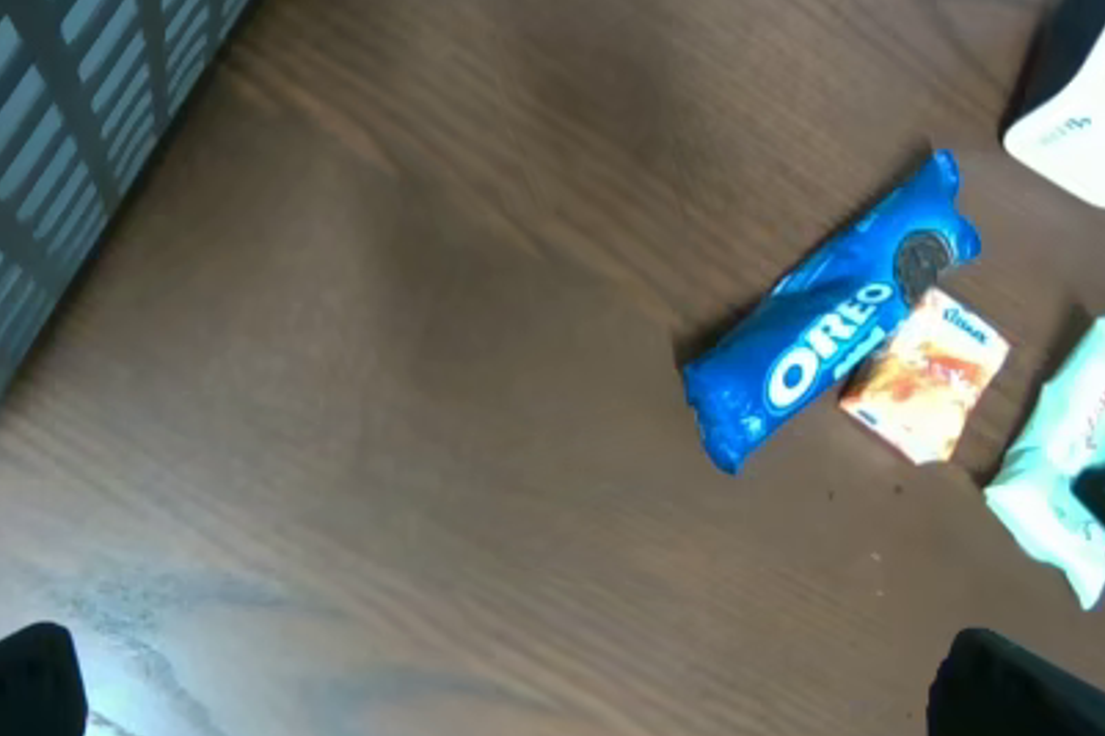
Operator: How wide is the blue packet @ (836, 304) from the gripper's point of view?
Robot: About 5.3 cm
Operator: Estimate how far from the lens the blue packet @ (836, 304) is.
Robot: About 41.2 cm
